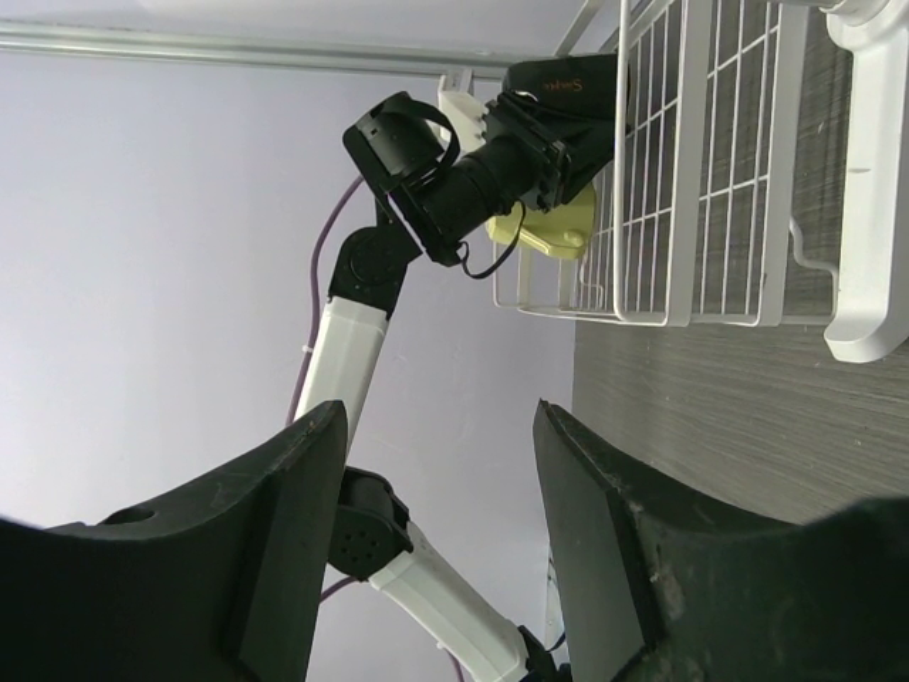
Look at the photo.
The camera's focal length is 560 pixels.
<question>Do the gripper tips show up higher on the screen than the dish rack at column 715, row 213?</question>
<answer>no</answer>
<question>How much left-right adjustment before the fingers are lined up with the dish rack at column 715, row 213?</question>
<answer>0.223 meters right</answer>
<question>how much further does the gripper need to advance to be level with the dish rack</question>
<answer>about 0.295 meters</answer>
